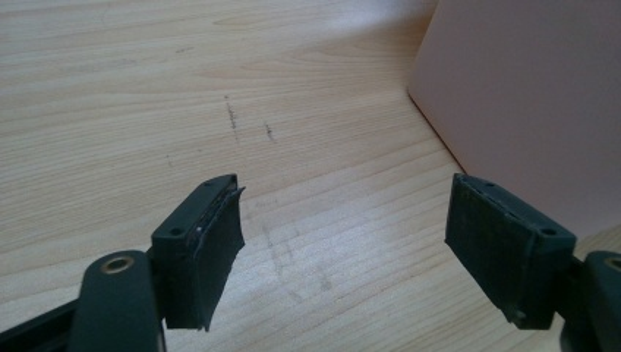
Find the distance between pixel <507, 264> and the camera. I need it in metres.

Its depth is about 0.075m.

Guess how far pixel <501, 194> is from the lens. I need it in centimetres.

It's 8.4cm away.

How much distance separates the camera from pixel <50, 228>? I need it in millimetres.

That's 164mm.

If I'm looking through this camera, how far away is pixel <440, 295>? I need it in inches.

Estimated at 6.6in.

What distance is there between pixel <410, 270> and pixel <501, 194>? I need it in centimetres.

9.9cm

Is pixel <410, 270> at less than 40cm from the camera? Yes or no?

Yes

